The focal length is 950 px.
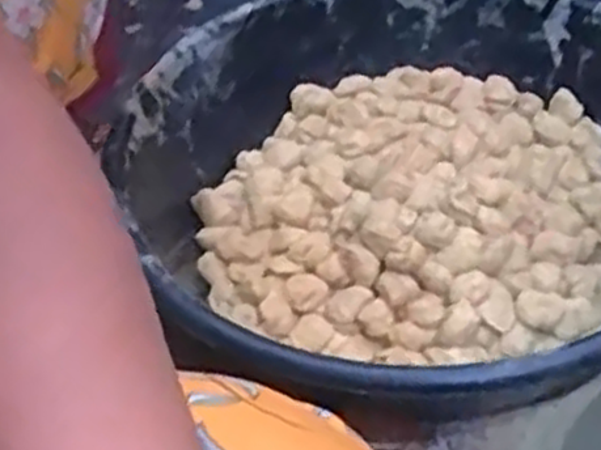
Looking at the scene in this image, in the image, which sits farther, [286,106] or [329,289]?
[286,106]

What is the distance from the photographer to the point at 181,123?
38.44 inches

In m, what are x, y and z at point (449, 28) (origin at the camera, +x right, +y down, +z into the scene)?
(0.175, -0.230, 1.086)

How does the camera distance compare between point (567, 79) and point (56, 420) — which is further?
point (567, 79)

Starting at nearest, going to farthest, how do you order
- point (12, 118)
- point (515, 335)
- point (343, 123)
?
point (12, 118), point (515, 335), point (343, 123)

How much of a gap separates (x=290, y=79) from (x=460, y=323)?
15.49 inches

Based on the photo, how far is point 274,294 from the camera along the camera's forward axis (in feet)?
2.887

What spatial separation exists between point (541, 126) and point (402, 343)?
1.107ft

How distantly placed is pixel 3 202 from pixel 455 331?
0.578m

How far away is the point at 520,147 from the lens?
0.990 m

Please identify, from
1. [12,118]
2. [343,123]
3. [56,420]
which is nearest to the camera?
[56,420]

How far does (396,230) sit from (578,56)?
0.334 meters

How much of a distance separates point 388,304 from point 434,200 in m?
0.112

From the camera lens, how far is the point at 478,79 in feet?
3.601

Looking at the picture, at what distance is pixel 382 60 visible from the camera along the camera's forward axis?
1143 mm

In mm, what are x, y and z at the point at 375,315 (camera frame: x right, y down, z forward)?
(68, 82, 862)

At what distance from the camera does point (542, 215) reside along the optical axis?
921mm

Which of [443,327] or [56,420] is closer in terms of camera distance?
[56,420]

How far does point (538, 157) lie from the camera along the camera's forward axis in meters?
0.989

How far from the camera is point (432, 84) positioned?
108.8 cm

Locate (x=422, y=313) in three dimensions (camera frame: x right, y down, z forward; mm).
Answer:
(109, 79, 847)

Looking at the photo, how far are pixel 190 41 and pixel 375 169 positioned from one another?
242mm

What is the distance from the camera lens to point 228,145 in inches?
39.93
